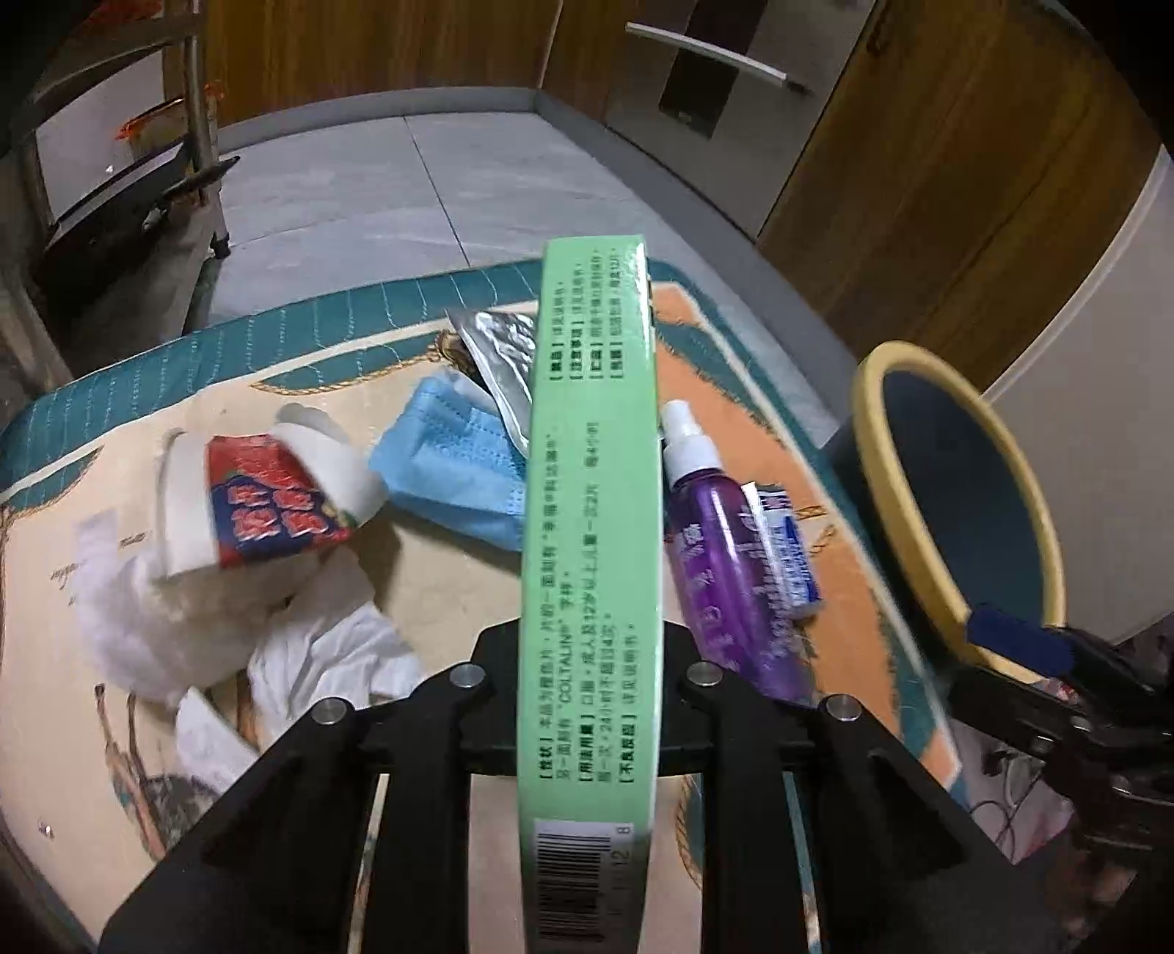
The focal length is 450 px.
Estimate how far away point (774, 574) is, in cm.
15.7
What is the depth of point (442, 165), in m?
0.785
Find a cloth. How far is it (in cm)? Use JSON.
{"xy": [455, 580], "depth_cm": 14.8}
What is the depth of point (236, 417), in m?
0.154
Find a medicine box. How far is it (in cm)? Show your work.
Position in the image: (591, 514)
Edge pixels: (522, 593), (661, 597)
Span in pixels = sqrt((661 - 522)^2 + (597 - 593)^2) = 139 px
True span ≈ 1.8 cm
Distance = focal length * true span / span in pixels = 450 * 1.8 / 139 = 5.8 cm
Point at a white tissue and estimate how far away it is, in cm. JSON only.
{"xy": [220, 631], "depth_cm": 8.9}
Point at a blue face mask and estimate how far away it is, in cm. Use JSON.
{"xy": [455, 470], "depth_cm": 14.2}
